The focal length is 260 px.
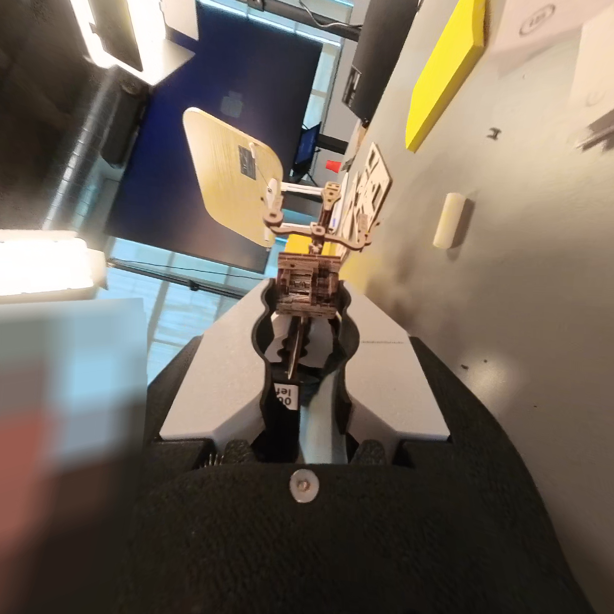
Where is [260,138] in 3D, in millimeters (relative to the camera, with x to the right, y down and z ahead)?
(-304, -1096, 1674)

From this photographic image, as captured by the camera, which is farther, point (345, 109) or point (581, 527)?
point (345, 109)

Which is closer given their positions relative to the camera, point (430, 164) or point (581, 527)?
point (581, 527)

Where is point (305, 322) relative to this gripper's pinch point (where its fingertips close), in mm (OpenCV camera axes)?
(-1, 23, 6)

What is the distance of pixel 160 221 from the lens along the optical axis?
5.113ft

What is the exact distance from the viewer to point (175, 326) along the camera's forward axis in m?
2.921

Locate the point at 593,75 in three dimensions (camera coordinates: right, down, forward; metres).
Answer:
(0.086, -0.070, 0.077)

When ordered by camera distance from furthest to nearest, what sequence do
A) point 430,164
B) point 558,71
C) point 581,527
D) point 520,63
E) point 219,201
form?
1. point 219,201
2. point 430,164
3. point 520,63
4. point 558,71
5. point 581,527

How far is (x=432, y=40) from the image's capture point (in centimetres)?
24.7

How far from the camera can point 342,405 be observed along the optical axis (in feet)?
0.240

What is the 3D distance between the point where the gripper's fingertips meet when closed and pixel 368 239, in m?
0.054

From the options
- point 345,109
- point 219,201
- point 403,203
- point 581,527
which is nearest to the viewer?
point 581,527

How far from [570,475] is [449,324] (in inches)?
2.73

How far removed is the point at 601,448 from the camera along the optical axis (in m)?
0.062

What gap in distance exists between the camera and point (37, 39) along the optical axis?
2168mm

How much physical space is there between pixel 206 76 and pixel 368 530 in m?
2.326

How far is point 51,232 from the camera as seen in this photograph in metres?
0.851

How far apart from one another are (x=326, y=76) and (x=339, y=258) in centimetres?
472.5

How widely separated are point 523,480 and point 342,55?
5.008 metres

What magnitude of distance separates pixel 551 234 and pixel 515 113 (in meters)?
0.070

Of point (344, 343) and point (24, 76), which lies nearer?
point (344, 343)

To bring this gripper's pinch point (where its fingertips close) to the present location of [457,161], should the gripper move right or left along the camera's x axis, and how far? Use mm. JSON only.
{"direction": "right", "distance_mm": 90}

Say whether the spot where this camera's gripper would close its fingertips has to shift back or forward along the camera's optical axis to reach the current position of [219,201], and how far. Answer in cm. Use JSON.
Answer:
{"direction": "forward", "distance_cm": 57.6}

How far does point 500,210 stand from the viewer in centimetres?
11.2

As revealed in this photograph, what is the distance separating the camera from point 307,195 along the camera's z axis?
5.709 ft

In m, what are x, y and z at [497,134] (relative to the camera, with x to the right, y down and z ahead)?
(0.093, -0.084, 0.125)
